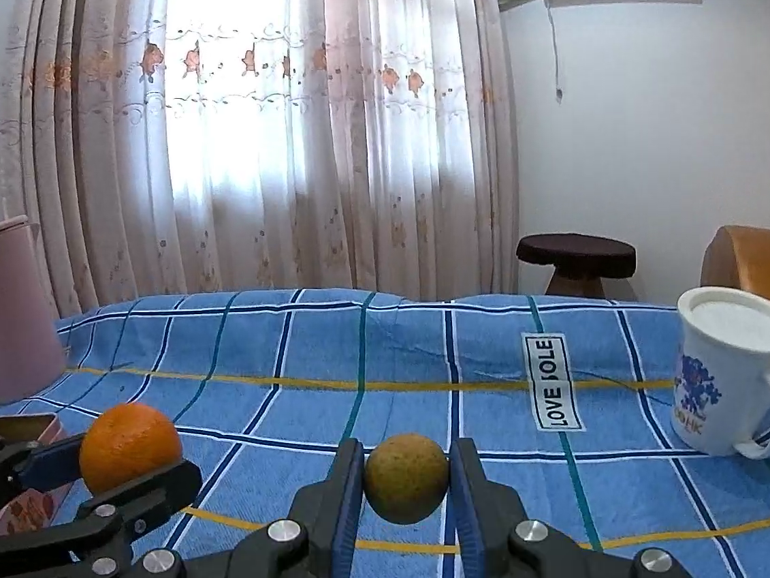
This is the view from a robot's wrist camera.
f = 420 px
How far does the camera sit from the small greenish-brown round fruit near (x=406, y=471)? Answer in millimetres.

111 mm or so.

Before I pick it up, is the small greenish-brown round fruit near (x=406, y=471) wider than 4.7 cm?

No.

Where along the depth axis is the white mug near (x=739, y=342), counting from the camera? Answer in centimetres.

I'd estimate 19.4 cm.

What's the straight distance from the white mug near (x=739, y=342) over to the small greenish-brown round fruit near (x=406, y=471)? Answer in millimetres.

Roughly 224 mm in a straight line.

